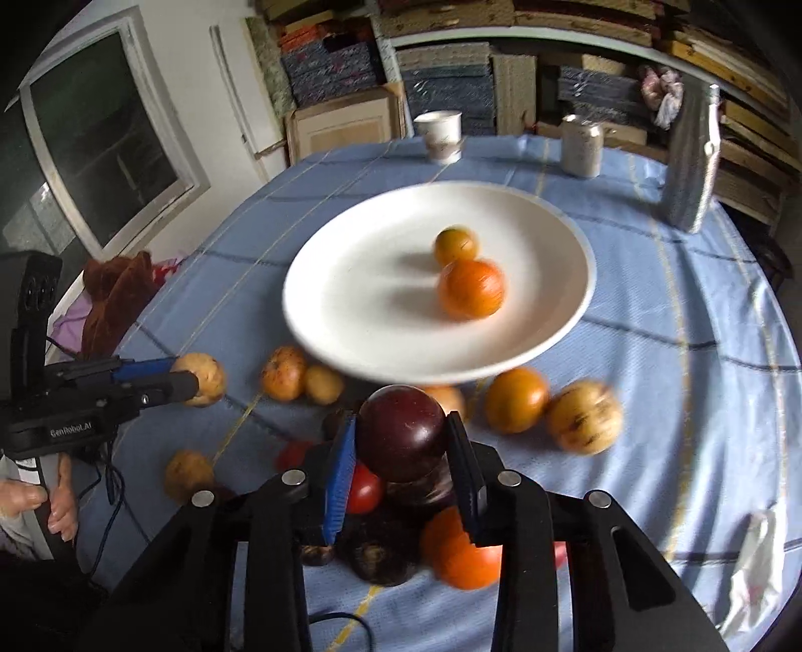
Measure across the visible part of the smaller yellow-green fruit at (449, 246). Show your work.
Actual size ≈ 3.7 cm
Endpoints: (433, 251), (476, 238)
Size in the image = √((476 - 433)² + (251 - 238)²) = 45 px
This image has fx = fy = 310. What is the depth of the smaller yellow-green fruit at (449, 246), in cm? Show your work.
Depth = focal length × actual size / size in the image = 310 × 3.7 / 45 = 25.5 cm
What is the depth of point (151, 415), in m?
0.242
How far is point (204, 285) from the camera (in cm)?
36.2
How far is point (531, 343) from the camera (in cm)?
17.3
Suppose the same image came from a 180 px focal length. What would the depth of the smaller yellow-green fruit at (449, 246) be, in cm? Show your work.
Depth = focal length × actual size / size in the image = 180 × 3.7 / 45 = 14.8 cm
